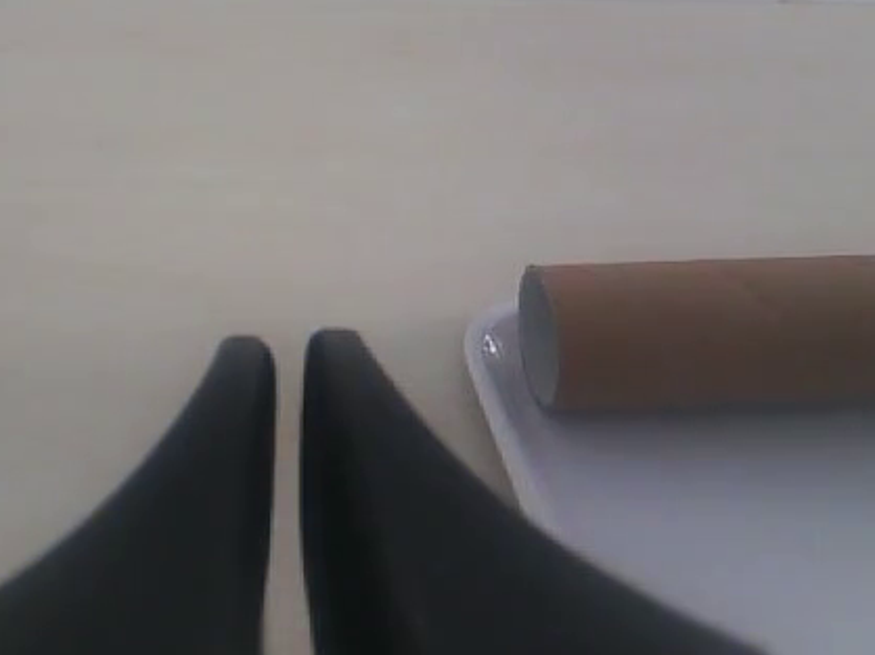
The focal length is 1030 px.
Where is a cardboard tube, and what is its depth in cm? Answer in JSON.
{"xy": [821, 331], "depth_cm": 31.8}
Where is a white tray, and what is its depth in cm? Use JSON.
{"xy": [802, 530], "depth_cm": 31.3}
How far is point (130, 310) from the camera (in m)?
0.393
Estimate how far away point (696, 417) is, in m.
0.350
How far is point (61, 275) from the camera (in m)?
0.411
